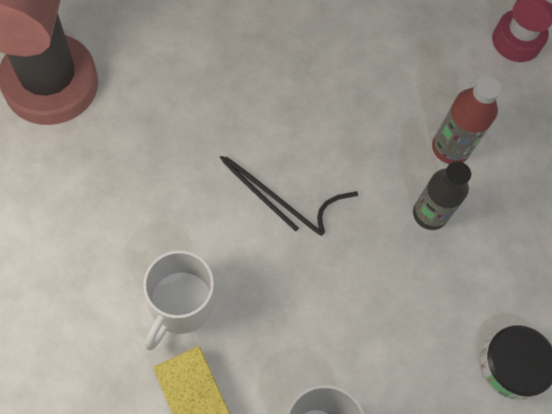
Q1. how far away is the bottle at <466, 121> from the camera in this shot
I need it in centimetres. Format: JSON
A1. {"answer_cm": 94.1}

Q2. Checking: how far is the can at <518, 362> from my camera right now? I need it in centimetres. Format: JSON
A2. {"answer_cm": 90.9}

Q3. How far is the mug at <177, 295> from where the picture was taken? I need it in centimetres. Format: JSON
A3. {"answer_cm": 94.3}

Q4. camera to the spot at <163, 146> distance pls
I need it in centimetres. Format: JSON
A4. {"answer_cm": 102.3}

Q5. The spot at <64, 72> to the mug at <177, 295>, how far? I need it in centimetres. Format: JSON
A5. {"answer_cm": 32.2}

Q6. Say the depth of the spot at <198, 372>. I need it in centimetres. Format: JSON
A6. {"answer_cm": 88.1}

